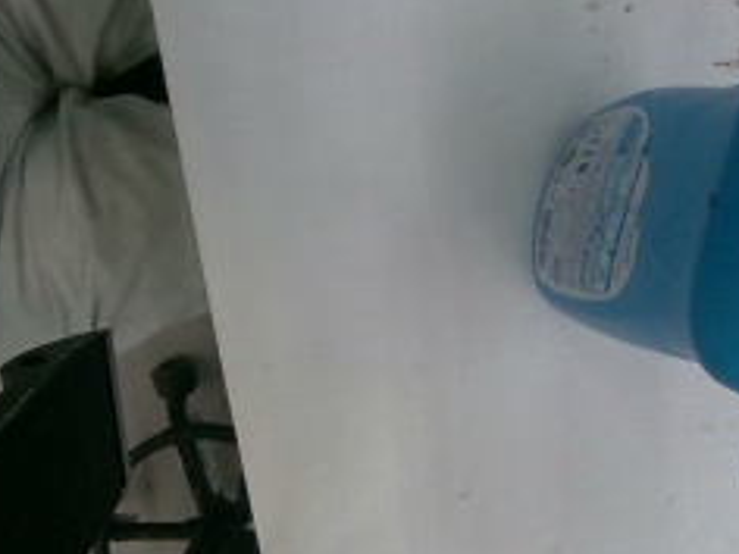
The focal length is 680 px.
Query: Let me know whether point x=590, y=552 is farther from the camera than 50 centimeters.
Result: no
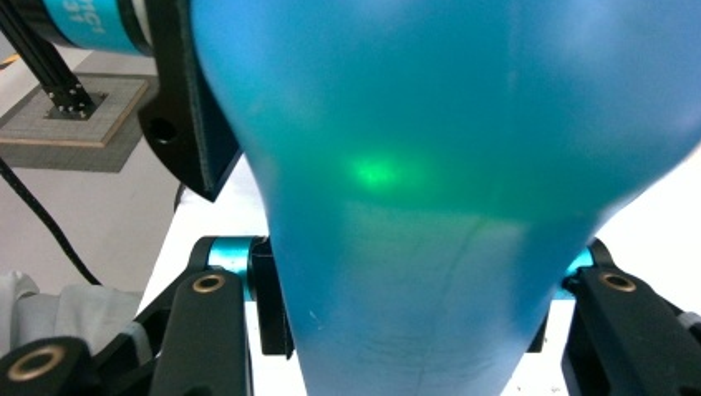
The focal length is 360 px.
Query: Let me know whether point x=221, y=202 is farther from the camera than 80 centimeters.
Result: no
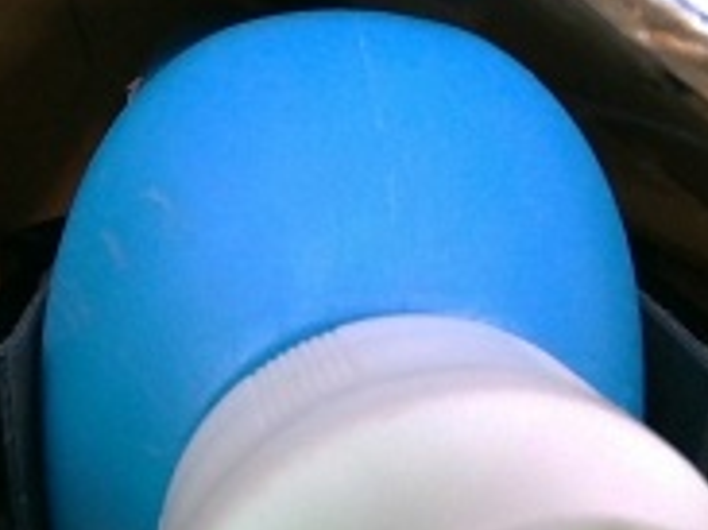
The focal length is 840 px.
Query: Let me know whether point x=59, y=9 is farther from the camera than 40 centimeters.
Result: no
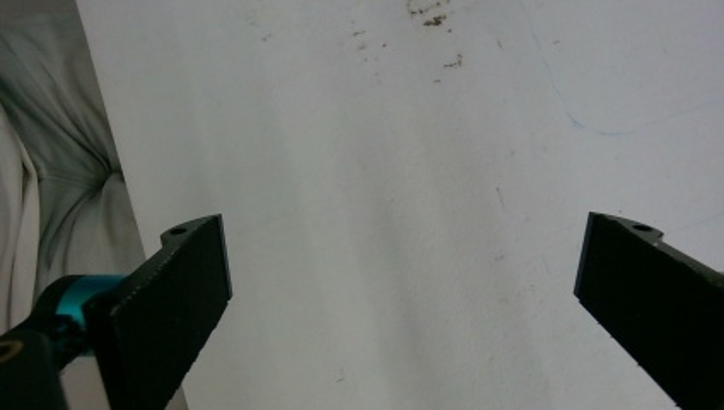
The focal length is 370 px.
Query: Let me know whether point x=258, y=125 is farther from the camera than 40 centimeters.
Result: no
